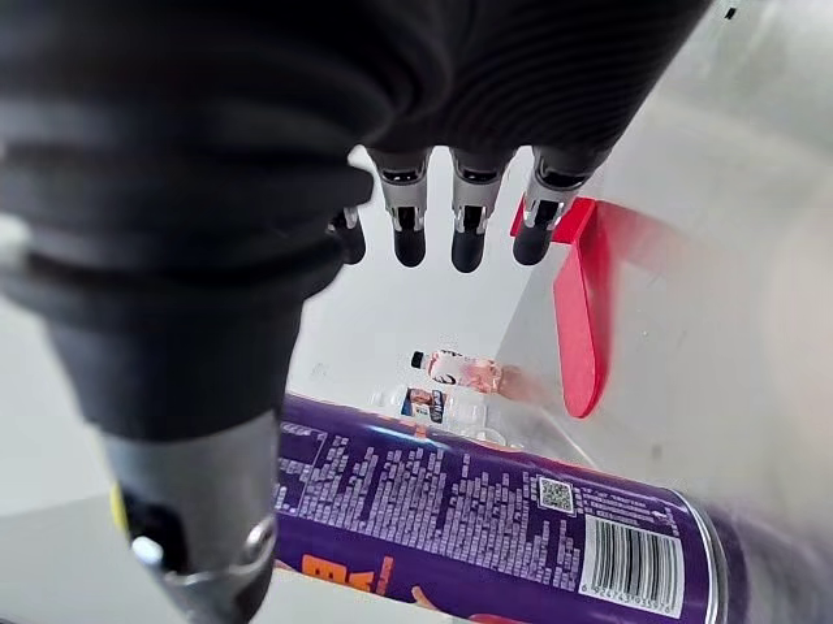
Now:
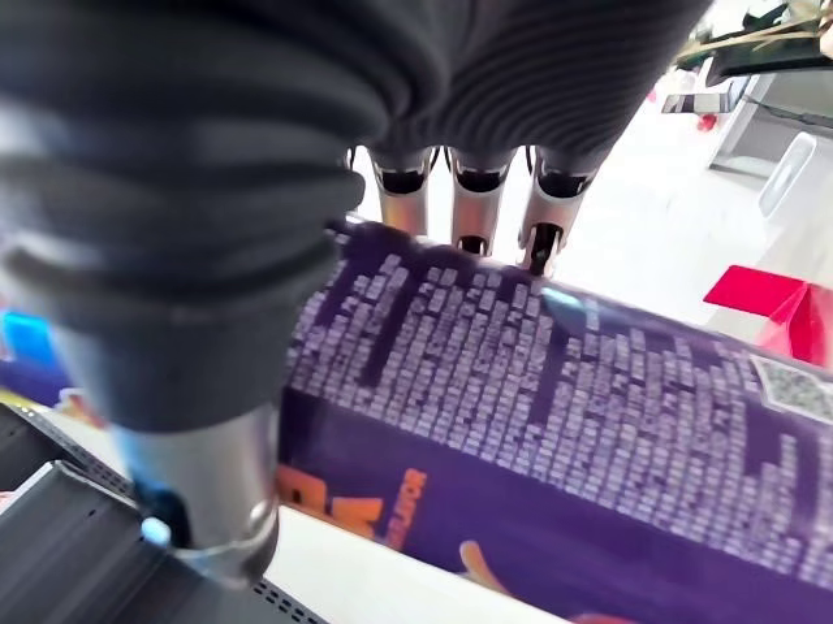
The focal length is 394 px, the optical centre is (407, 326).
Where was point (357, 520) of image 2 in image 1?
moved
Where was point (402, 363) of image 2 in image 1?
moved
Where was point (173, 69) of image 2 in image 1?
on the gripper
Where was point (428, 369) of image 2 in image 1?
moved
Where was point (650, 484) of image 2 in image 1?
moved
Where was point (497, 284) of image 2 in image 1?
moved
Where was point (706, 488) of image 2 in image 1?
moved
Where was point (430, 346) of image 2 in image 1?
moved
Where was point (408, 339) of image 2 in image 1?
moved
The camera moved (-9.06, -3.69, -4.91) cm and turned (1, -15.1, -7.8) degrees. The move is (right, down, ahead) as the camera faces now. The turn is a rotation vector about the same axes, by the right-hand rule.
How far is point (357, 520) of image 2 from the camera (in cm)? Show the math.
Match in image 1: it moved, so can't triangulate
Depth ≈ 8.6 cm
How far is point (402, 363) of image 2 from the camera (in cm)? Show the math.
Match in image 1: it moved, so can't triangulate
Depth ≈ 8.8 cm
